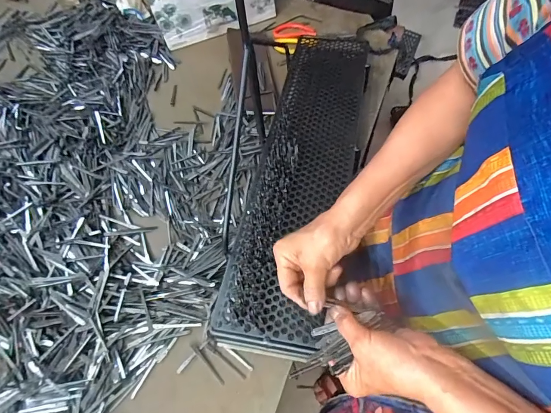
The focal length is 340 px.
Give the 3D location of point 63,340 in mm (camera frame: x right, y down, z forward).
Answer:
(-271, 172, 459)

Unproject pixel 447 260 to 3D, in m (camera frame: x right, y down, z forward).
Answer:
(0.168, 0.052, 0.315)

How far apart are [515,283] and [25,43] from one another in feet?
3.620

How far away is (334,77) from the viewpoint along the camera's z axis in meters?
0.635

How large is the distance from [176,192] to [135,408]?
0.317 metres

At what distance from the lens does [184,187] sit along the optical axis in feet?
1.943

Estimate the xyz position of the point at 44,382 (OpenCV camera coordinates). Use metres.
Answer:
(-0.278, 0.213, 0.433)

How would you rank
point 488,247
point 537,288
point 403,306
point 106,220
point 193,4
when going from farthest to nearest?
point 193,4 > point 106,220 > point 403,306 > point 488,247 > point 537,288

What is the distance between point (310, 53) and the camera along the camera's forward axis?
2.159 feet

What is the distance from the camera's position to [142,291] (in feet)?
1.629

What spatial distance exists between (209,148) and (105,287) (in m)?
0.295

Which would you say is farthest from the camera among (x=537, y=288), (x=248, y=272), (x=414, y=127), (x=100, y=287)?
(x=100, y=287)

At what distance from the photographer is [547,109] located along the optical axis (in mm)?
203

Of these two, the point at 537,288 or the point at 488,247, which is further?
the point at 488,247

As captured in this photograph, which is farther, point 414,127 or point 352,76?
point 352,76

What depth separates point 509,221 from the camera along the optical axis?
22.6 cm

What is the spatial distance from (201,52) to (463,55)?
2.151 feet

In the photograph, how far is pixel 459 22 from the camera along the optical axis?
1521 millimetres

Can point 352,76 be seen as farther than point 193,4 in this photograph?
No

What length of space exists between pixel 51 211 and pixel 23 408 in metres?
0.284

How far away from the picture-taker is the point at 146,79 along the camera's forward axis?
2.517ft

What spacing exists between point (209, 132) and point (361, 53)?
34.2cm

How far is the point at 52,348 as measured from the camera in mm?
452
